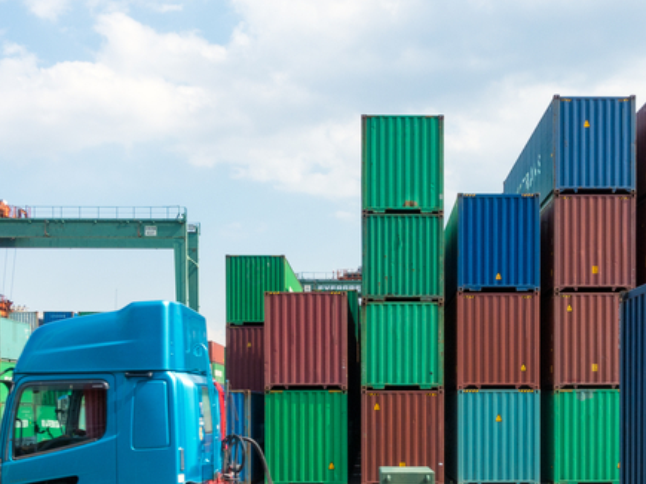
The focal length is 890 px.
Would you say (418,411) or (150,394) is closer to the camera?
(150,394)

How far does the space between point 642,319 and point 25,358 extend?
17.3 ft

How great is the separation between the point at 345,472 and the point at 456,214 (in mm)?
6988

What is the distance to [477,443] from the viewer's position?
20.9 metres

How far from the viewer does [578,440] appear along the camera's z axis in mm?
20666

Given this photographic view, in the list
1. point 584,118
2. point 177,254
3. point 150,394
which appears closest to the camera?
point 150,394

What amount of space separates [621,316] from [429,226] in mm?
12673

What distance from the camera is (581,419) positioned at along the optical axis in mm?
20683

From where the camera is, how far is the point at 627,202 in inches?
818

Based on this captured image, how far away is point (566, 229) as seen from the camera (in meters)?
20.9

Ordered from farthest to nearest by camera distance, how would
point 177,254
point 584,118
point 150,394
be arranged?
point 177,254, point 584,118, point 150,394

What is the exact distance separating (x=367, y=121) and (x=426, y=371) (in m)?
6.24

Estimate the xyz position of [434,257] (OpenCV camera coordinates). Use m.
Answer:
(2.70, 0.38, 21.42)

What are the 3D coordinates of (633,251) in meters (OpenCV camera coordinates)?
(7.50, 0.22, 20.85)

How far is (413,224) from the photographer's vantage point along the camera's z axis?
70.9ft

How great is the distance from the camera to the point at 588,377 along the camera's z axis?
2076cm

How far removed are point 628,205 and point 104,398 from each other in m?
16.4

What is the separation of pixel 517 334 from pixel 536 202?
323 centimetres

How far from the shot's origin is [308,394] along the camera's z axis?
21926mm

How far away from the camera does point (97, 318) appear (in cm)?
741

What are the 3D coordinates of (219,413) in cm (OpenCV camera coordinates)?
(-94, 158, 834)

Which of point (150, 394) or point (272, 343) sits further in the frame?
point (272, 343)

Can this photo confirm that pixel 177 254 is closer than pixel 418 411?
No
